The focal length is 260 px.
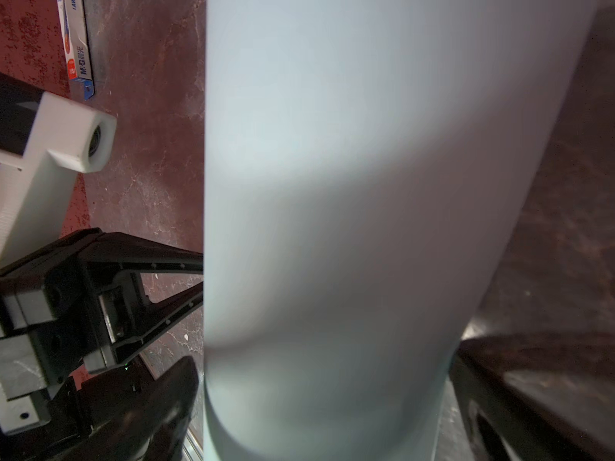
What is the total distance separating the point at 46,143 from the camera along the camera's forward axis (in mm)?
130

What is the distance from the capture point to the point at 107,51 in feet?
1.006

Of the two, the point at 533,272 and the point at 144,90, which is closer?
the point at 533,272

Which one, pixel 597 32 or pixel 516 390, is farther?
pixel 516 390

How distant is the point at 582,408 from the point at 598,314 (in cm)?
2.8

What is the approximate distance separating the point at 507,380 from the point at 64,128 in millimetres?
212

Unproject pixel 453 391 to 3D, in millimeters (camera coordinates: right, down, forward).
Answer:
(56, 58, 97)

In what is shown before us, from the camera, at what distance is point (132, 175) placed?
31.5cm

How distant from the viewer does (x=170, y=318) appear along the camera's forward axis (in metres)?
0.170

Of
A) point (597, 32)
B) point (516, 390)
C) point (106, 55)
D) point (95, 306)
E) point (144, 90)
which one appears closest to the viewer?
point (597, 32)

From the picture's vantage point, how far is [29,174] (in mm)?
129

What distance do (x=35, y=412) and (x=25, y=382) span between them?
14mm

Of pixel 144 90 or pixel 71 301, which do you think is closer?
pixel 71 301

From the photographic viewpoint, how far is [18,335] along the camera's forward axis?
116 mm

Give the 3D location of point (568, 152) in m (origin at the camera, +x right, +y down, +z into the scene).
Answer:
(0.071, -0.020, 0.065)

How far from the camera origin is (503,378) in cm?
8.5

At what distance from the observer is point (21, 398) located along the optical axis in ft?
0.393

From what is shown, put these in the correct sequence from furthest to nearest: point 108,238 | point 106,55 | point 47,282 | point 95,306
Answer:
point 106,55 → point 108,238 → point 95,306 → point 47,282

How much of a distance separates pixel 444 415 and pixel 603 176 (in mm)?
94

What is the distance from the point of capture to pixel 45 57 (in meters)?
0.493

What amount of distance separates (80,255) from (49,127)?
0.059 metres

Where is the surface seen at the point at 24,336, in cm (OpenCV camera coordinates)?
(-11.9, 4.2, 11.7)

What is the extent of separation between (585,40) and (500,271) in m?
0.061
